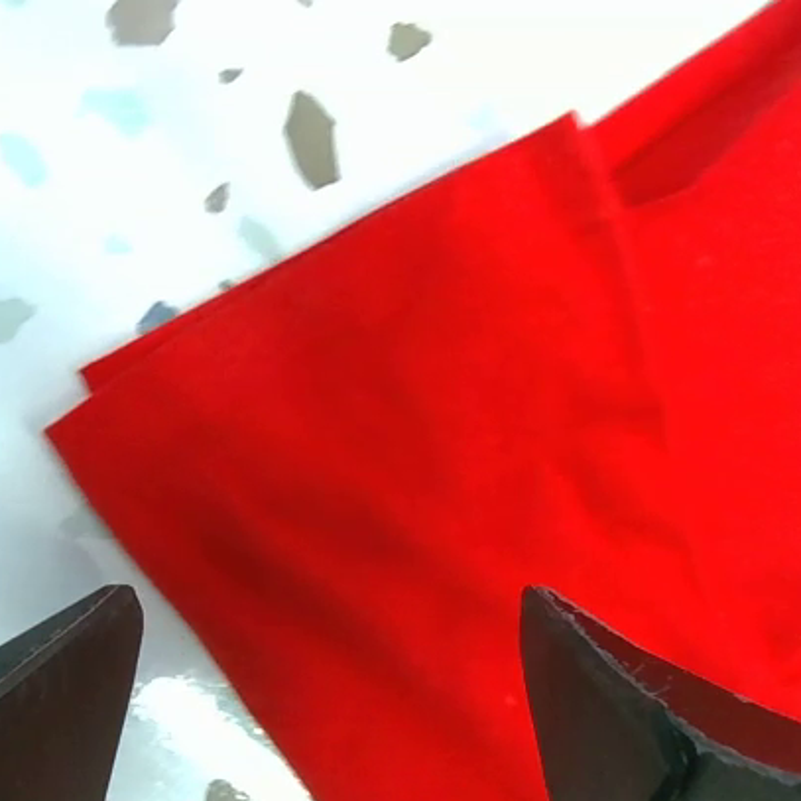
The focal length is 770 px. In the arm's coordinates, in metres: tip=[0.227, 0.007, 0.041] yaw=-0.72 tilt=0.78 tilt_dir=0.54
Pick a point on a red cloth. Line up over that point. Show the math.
Red cloth: pixel (652, 365)
Where the gripper would land: (291, 568)
Error right in the image: about 0.095 m
Error up in the image: about 0.048 m
Image right, in the arm's axes = (cos(yaw), sin(yaw)) = (cos(-0.72), sin(-0.72)) = (0.752, -0.659)
Image up, in the arm's axes = (-sin(yaw), cos(yaw)) = (0.659, 0.752)
Move = error right * image right + error up * image up = 0.095 * (0.752, -0.659) + 0.048 * (0.659, 0.752) = (0.103, -0.027) m
Goal = tip + move = (0.227, 0.007) + (0.103, -0.027) = (0.330, -0.020) m
Distance to move = sqrt(0.103^2 + (-0.027)^2) = 0.106 m
Lined up before the move (within 0.02 m)? 0.106 >= 0.02, so no
